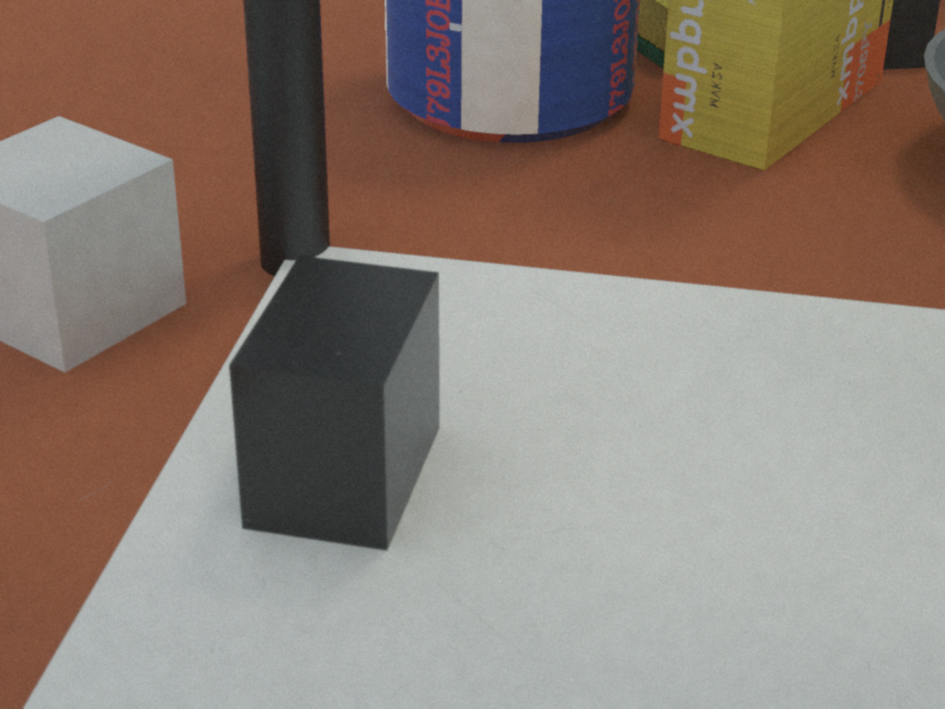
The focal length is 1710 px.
Question: Distance between the block seen at x=84, y=242 and point x=126, y=303 please
Use a full sentence.
Answer: Point x=126, y=303 lies at a distance from the block seen at x=84, y=242 of about 2.7 cm.

Question: 20 cm — is the block seen at x=84, y=242 closer than that to the camera? (Y/N)
Answer: N

Question: From where the camera stands, is point x=336, y=349 or point x=182, y=180 closer? Use a full sentence.
Answer: Of point x=336, y=349 and point x=182, y=180, the shallower in depth is point x=336, y=349.

Question: Point x=78, y=578: more than 20 cm from the lens or not? (Y/N)
Answer: Y

Question: i need the depth for point x=384, y=557
Use a full sentence.
Answer: Point x=384, y=557 lies at roughly 37.9 cm from the camera.

Question: Is point x=859, y=600 out past 80 cm from the camera? (Y/N)
Answer: N

Question: Tell which is farther away: point x=736, y=584 or point x=126, y=303. Use a full sentence.
Answer: Comparing point x=736, y=584 with point x=126, y=303, the object at greater depth is point x=126, y=303.

